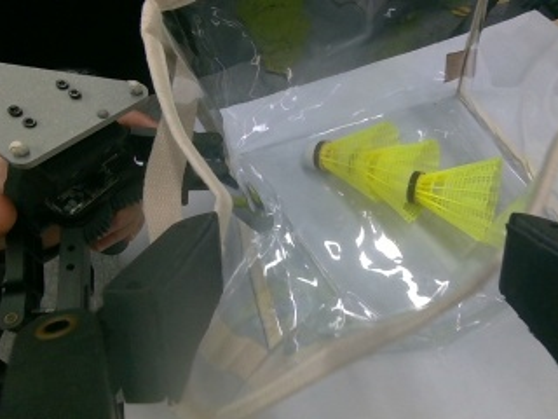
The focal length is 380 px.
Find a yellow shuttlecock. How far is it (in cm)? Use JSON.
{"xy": [457, 191], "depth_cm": 28.0}
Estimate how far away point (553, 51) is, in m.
0.396
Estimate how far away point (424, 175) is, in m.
0.290
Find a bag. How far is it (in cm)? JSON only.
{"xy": [356, 285], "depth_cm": 28.4}
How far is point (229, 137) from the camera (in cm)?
38.1
